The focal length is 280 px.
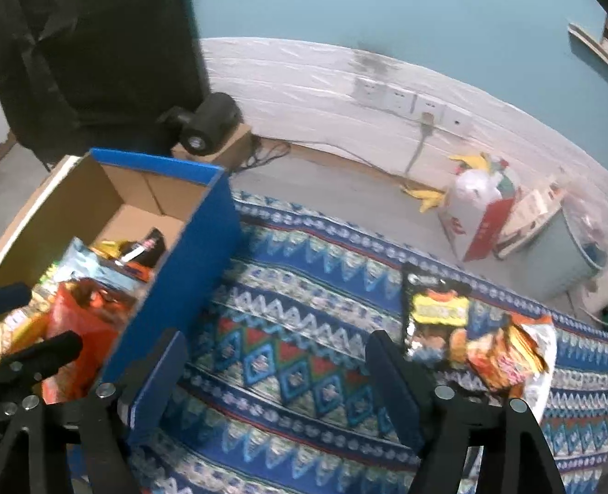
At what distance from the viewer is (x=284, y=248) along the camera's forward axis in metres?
0.310

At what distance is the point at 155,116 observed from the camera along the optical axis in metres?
0.697

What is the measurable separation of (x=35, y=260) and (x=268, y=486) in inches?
14.54

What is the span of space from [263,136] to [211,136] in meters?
0.253

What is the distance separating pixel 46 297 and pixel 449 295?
415 millimetres

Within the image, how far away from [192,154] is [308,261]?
0.685m

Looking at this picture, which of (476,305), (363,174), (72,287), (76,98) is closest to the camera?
(72,287)

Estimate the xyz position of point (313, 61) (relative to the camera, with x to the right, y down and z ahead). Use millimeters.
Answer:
(40, -517, 673)

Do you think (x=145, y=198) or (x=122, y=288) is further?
(x=145, y=198)

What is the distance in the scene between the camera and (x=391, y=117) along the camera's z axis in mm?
732

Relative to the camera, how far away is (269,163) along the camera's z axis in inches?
37.21

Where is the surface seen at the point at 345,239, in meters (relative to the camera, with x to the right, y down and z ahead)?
(0.047, -0.008, 0.318)

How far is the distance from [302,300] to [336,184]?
0.674 m

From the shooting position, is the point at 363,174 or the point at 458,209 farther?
the point at 363,174

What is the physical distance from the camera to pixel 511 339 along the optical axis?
0.210m

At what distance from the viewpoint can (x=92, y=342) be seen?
0.557 ft

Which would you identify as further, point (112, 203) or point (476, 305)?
point (112, 203)

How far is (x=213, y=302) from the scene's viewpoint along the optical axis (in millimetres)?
291

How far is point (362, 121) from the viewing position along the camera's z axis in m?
0.783

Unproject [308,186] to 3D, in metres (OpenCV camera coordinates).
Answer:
(0.016, -0.193, 0.892)

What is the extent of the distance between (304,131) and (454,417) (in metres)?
0.938

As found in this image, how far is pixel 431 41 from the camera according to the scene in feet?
1.657

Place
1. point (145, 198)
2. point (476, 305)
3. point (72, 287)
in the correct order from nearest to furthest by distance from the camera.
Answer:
point (72, 287), point (476, 305), point (145, 198)
